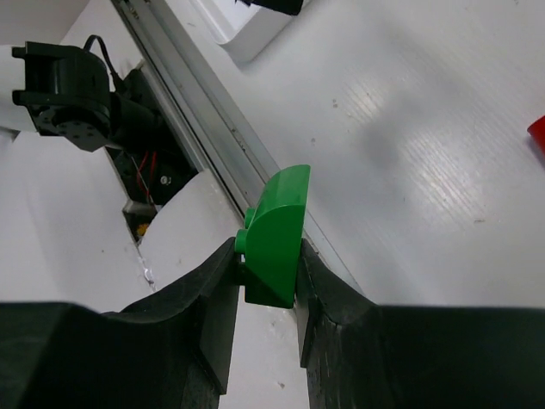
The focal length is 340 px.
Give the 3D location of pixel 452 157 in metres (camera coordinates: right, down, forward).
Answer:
(0.146, -0.038, 0.268)

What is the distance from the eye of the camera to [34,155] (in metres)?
0.591

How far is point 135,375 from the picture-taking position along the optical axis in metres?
0.049

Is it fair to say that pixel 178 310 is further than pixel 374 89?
No

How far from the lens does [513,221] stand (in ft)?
0.797

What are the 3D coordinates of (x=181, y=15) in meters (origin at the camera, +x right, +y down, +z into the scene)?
(-0.122, -0.252, 0.449)

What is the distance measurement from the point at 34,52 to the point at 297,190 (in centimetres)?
31.3

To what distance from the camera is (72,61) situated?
0.314m

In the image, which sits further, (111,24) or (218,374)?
(111,24)

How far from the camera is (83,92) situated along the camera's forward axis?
315 mm

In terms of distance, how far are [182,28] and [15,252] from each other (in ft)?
1.540

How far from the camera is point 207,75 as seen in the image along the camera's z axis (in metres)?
0.420

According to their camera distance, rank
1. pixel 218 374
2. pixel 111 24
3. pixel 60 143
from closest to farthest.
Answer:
pixel 218 374 < pixel 111 24 < pixel 60 143

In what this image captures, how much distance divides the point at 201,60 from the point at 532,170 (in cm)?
37.4

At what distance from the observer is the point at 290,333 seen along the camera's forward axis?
31.3 cm

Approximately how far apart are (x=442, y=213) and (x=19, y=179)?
680 mm

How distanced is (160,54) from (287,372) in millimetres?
436

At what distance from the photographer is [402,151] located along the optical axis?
28.8 centimetres

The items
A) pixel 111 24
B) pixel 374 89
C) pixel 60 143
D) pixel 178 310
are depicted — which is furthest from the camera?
pixel 60 143

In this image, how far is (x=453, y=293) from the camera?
257 mm

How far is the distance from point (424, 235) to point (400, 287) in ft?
0.153

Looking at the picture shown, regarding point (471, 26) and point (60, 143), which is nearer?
point (471, 26)

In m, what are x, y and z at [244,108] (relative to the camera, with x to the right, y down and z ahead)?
(-0.032, -0.107, 0.378)
